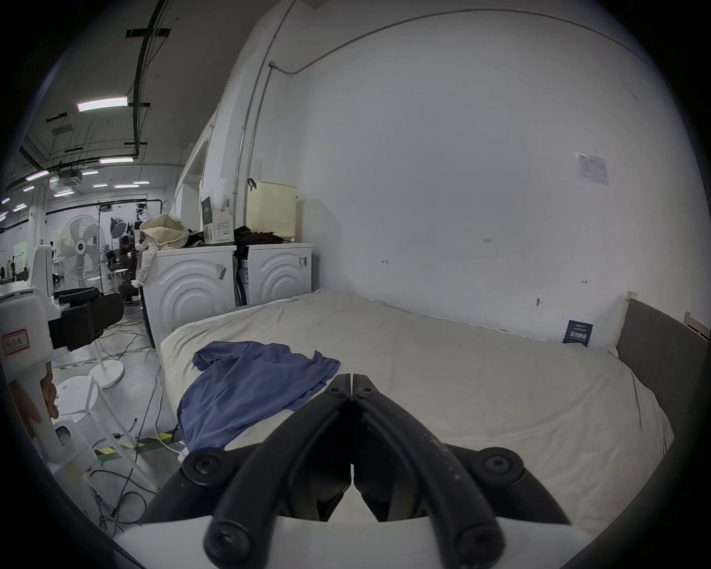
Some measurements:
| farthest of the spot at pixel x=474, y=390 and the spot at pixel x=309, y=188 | the spot at pixel x=309, y=188 |
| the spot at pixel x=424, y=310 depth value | 125 cm |
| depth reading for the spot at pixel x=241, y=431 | 33 cm |
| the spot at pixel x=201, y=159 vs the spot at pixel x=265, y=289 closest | the spot at pixel x=265, y=289 |
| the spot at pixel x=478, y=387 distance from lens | 49 cm |
